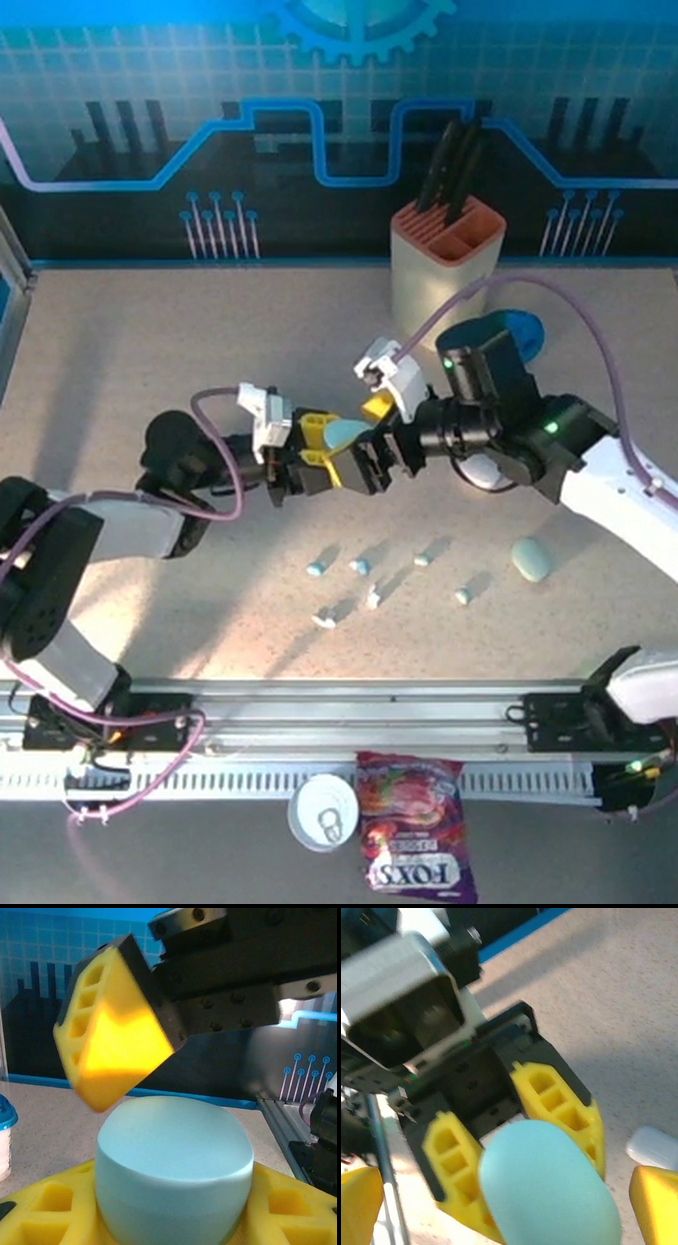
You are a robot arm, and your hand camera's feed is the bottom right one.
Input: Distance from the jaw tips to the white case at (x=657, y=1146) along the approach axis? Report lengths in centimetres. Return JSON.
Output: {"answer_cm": 17.0}
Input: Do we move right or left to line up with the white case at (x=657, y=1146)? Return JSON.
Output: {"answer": "right"}
